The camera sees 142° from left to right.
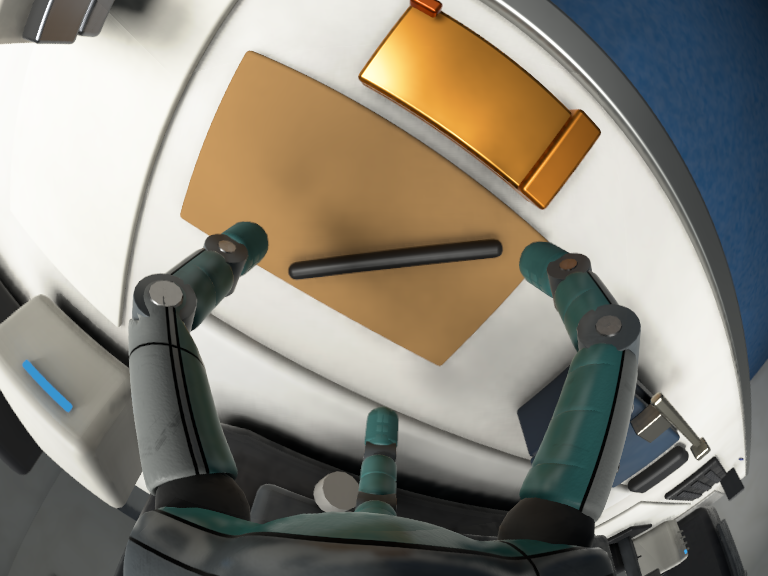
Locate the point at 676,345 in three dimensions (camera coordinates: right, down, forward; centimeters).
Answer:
(30.9, 6.1, 21.9)

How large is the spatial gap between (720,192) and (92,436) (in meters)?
2.14

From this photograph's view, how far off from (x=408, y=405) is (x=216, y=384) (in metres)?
0.18

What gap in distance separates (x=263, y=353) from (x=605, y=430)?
23.4cm

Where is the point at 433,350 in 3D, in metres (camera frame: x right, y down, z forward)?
(0.035, 0.045, 0.217)

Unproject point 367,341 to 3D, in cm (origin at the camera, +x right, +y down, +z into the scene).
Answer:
(-1.2, 4.0, 22.8)

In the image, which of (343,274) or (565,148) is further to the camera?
(343,274)

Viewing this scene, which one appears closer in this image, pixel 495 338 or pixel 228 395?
pixel 495 338

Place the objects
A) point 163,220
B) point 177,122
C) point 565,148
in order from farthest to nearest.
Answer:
point 163,220 > point 177,122 > point 565,148

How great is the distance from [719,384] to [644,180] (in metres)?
0.41

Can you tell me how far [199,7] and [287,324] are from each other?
9.27 inches

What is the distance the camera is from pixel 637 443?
0.19 meters

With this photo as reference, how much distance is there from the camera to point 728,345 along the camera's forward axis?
0.22 m

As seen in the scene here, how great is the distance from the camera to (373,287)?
0.20 metres

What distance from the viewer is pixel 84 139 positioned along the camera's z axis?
14.6cm

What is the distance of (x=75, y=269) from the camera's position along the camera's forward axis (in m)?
0.21

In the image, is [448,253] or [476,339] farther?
[476,339]

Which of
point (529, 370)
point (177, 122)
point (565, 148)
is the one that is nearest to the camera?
point (565, 148)

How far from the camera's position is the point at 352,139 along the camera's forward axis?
152 mm

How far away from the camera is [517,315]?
0.691 ft

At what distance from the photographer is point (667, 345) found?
21.9 centimetres

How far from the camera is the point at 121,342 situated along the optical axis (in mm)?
259

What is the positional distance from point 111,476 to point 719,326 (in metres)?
0.74
